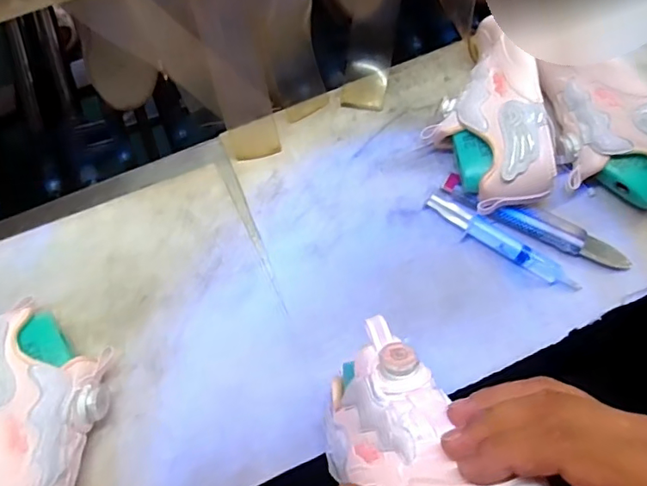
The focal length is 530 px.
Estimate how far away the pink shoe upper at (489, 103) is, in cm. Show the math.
Opposite edges: (488, 16), (486, 214)
Physical size ~ 17.4 cm
Size in pixels = sqrt((488 - 486)**2 + (214 - 16)**2) = 198 px
Depth = focal length * physical size / size in pixels = 530 * 17.4 / 198 = 46.6 cm
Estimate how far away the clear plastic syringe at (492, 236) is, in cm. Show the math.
Opposite edges: (427, 197), (579, 288)
Physical size ~ 14.9 cm
Size in pixels = sqrt((579 - 427)**2 + (288 - 197)**2) = 177 px
Depth = focal length * physical size / size in pixels = 530 * 14.9 / 177 = 44.6 cm
